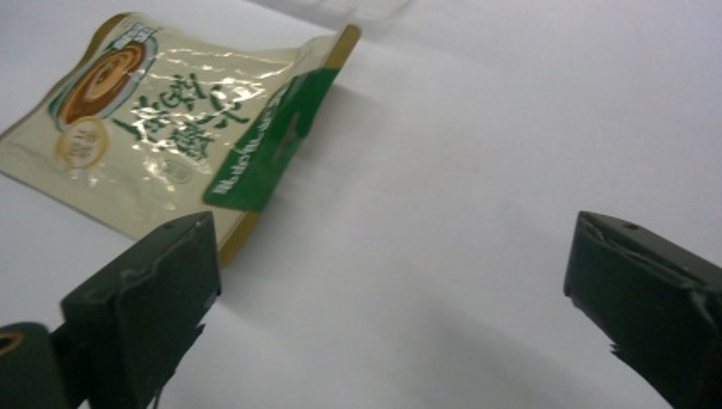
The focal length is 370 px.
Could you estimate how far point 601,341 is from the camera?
0.437 ft

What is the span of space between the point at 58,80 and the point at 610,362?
310mm

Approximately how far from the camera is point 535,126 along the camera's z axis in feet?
0.600

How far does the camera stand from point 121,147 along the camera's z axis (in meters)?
0.180

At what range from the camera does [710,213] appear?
154 mm

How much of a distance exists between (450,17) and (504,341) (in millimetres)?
190

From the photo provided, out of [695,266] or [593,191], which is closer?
[695,266]

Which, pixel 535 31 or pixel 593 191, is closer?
pixel 593 191

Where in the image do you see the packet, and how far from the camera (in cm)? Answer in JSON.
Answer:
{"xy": [160, 128], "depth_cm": 18.5}

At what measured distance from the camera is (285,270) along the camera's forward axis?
0.156 meters

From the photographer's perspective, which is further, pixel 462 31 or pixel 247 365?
pixel 462 31

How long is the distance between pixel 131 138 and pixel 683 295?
0.691 ft

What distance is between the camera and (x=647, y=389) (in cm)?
12.6

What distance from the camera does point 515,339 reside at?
0.137m

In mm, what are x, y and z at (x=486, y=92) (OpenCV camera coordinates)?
(67, -59, 196)

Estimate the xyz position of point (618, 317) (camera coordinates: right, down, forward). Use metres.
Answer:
(0.053, 0.023, 0.075)

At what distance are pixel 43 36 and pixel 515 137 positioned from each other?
0.306 metres

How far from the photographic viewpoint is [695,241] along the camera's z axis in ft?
0.489
